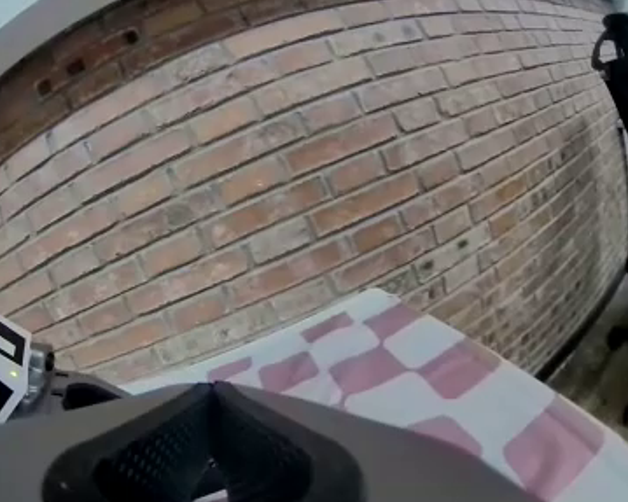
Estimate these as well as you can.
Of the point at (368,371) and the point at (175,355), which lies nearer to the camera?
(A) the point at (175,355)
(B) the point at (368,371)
(B) the point at (368,371)
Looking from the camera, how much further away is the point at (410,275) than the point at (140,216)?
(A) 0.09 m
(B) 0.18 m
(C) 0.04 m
(B) 0.18 m
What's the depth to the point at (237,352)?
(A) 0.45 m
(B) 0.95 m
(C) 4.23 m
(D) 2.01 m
(A) 0.45 m
